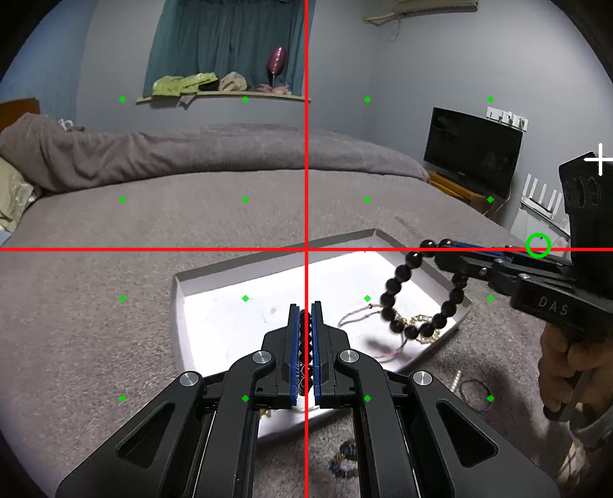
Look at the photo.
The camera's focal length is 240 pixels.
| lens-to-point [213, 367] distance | 182 mm. |
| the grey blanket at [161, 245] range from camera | 327 mm. |
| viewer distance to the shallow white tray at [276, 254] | 287 mm. |
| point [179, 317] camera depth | 206 mm. |
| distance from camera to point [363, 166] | 819 mm. |
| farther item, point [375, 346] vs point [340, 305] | Point [340, 305]. |
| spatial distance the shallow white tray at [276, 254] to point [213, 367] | 153 mm. |
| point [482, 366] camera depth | 188 mm. |
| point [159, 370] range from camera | 165 mm. |
